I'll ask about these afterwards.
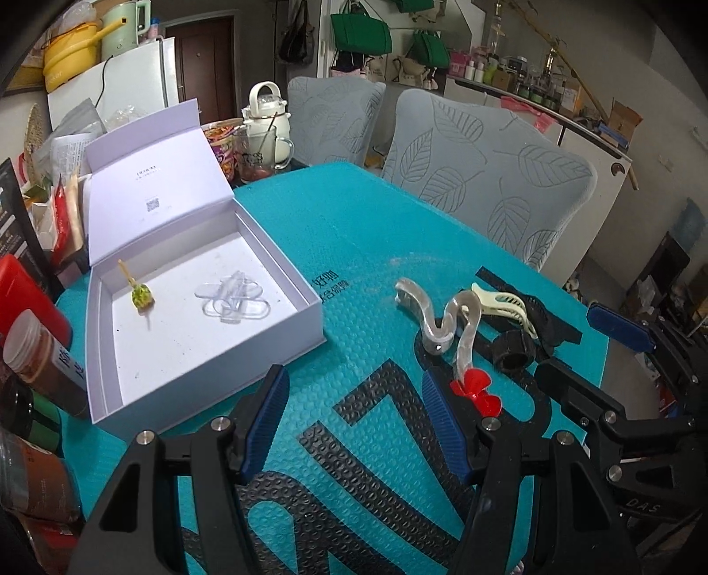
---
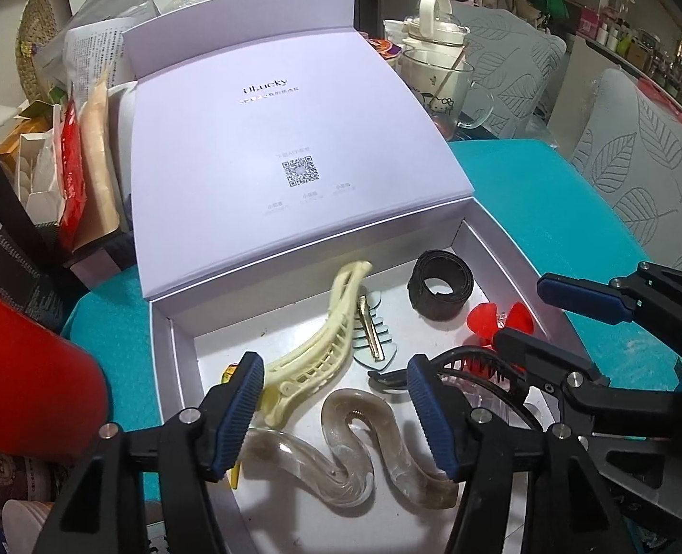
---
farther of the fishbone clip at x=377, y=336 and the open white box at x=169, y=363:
fishbone clip
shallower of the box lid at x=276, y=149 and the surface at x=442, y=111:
box lid at x=276, y=149
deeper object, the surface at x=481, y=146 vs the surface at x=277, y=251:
surface at x=481, y=146
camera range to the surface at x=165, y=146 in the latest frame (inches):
6.3
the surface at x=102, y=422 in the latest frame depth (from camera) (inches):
5.4
